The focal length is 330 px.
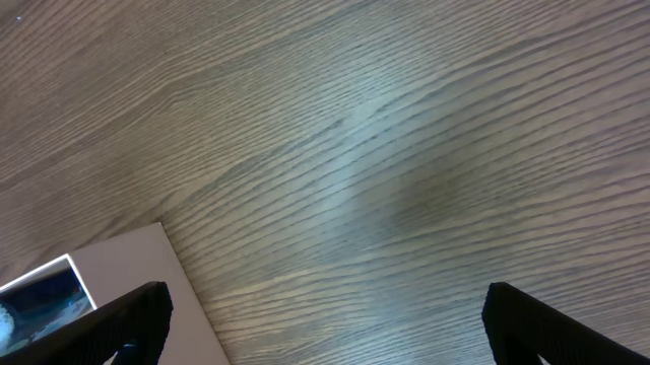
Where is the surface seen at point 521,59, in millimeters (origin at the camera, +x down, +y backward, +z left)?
(-98, -262, -160)

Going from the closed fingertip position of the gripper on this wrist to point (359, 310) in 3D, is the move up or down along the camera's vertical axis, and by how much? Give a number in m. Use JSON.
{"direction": "down", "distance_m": 0.090}

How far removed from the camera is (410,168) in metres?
0.290

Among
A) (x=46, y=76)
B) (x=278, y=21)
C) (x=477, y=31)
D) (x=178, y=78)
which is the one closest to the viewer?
(x=477, y=31)

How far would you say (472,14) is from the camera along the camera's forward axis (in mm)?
266

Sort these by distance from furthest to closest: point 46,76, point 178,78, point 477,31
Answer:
point 46,76, point 178,78, point 477,31

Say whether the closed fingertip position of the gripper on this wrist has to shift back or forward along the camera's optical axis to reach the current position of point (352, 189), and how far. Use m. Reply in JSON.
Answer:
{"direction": "forward", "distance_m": 0.208}

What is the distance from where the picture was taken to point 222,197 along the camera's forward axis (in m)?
0.332

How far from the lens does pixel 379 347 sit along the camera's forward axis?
1.036ft

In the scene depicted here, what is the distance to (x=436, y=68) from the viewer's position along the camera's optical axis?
276 mm

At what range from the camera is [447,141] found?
0.281 meters

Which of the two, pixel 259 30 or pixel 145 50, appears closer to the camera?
pixel 259 30

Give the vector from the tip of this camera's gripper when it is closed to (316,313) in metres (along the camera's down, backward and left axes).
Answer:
(0.097, -0.230, 0.005)

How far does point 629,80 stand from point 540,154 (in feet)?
0.262

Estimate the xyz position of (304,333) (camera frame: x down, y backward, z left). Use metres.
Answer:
(0.153, -0.331, 0.018)

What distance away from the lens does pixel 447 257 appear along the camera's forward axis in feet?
0.960

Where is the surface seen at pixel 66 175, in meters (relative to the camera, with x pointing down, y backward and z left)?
(-0.006, -0.370, 0.290)

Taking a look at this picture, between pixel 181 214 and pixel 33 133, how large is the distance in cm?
20.7

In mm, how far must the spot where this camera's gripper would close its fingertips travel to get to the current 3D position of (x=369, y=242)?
217

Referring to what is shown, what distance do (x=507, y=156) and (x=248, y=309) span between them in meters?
0.285

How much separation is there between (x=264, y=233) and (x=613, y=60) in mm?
324

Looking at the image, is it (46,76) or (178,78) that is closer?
(178,78)

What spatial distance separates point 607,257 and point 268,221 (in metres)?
0.292

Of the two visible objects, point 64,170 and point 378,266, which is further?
point 64,170

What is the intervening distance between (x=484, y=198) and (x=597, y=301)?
0.409ft

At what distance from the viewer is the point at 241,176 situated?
325 mm

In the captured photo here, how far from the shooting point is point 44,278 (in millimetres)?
310
